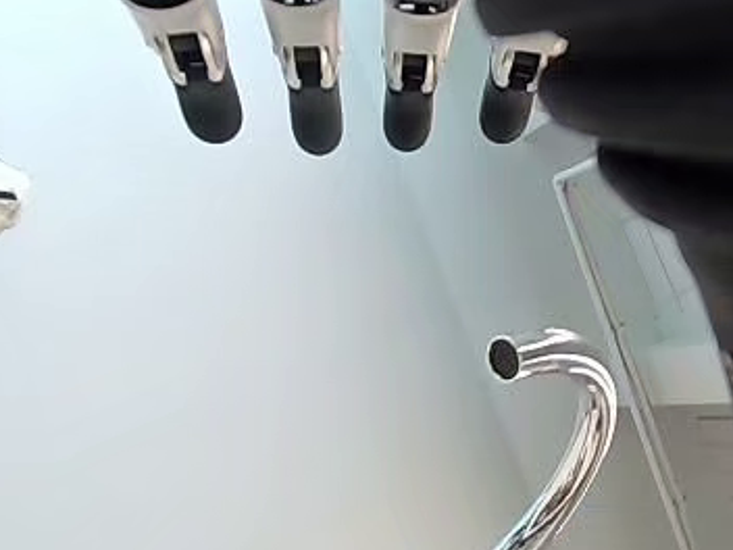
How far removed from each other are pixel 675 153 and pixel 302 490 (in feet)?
5.276

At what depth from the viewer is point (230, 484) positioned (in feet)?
4.987

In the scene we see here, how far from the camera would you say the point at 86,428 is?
4.729 ft

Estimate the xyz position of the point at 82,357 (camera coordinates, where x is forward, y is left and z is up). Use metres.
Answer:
(1.464, 0.580, -0.164)

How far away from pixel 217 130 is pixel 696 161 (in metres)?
0.144

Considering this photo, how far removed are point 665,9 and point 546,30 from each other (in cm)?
1.1

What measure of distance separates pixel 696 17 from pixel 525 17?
15mm

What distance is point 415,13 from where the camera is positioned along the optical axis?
0.158 metres

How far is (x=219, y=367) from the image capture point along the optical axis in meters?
1.556

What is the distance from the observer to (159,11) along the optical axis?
0.132 m

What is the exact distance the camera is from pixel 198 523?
148.6cm

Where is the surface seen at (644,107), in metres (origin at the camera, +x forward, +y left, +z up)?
(0.051, -0.024, 0.015)

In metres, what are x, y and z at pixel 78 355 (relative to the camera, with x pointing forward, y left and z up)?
(1.460, 0.587, -0.159)

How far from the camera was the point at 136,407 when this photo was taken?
1.481 metres

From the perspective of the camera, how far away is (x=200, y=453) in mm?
1511

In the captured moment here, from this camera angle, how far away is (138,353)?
1.502m
